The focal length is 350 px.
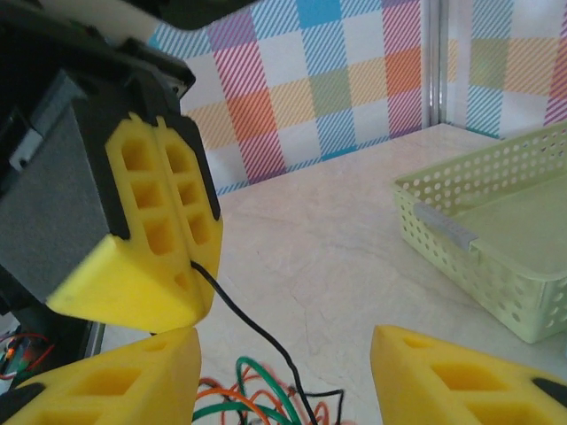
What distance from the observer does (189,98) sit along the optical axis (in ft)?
2.151

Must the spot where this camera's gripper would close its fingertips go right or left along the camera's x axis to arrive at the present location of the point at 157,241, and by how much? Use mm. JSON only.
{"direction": "left", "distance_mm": 37}

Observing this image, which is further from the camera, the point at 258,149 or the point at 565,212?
the point at 258,149

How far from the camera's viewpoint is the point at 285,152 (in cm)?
76.1

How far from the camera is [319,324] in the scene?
14.18 inches

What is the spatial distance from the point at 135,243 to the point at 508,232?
447 mm

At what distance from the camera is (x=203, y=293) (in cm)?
10.7

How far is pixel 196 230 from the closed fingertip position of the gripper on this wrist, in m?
0.049

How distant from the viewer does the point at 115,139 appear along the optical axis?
0.091 meters

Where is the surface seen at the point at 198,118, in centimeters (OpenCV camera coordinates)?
(-15.7, -18.6, 67.7)

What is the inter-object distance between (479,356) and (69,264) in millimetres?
99

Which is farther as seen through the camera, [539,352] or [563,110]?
[563,110]

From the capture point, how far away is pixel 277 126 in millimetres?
730

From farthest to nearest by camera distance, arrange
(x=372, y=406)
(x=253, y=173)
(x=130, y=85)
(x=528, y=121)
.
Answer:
(x=253, y=173)
(x=528, y=121)
(x=372, y=406)
(x=130, y=85)

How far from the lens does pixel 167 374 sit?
2.78 inches

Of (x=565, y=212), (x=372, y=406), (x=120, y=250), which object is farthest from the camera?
(x=565, y=212)

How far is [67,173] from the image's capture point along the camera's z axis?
8.5 centimetres

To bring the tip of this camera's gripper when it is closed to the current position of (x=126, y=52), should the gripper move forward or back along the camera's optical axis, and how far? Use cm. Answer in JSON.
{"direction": "forward", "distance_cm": 3.3}

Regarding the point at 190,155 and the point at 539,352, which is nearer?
the point at 190,155

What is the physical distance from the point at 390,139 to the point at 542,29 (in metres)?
0.340

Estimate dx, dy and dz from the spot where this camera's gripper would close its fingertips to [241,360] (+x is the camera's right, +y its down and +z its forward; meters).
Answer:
(-0.039, 0.109, 0.247)

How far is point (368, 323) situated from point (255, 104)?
0.499 metres

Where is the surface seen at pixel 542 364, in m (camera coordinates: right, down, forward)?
(0.211, 0.121, 0.276)

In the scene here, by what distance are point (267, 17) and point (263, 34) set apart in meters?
0.029

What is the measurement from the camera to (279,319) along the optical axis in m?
0.379

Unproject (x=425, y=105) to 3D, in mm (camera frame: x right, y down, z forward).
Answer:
(341, -252, 807)

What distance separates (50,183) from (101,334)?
0.400 m
